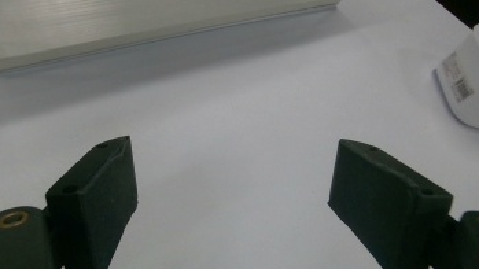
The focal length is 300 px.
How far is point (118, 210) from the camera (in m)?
0.093
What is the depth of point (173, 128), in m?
0.233
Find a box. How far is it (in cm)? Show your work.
Pixel: (475, 76)
Edge pixels: (470, 33), (470, 125)
Span in pixels = 125 - 33 = 92 px
Actual span ≈ 10.1 cm
Depth = focal length * actual span / span in pixels = 300 * 10.1 / 92 = 32.9 cm
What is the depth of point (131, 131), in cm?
22.2
